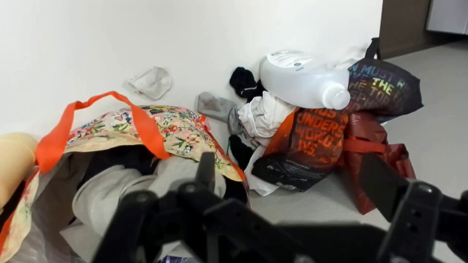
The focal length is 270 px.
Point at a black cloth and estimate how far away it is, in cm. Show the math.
Location: (242, 152)
Opposite edges: (229, 143), (249, 161)
Size in the image = sqrt((249 - 229)^2 + (161 - 143)^2) = 27 px
True size ≈ 8.2 cm
Depth = focal length * true size / size in the image = 270 * 8.2 / 27 = 82.0 cm
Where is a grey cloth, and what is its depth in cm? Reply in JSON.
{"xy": [117, 181], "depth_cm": 43.9}
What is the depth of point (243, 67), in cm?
76.8
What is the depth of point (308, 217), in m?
0.776
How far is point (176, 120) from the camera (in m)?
0.568
